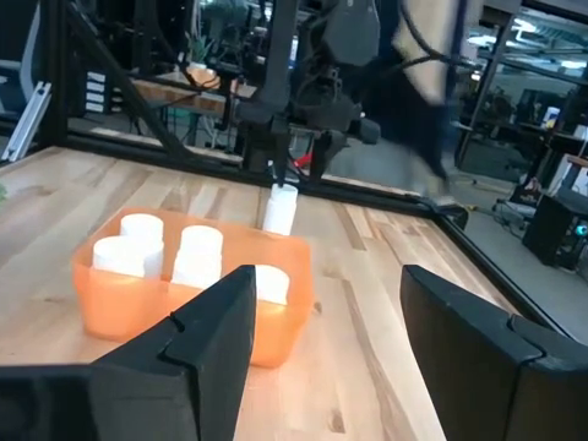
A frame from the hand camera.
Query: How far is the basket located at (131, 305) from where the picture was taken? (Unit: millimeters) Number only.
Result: 297
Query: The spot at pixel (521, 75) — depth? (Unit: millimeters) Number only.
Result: 3882
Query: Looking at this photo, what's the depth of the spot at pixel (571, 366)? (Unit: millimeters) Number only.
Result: 57
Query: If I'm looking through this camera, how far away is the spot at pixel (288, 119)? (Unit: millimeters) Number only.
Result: 481
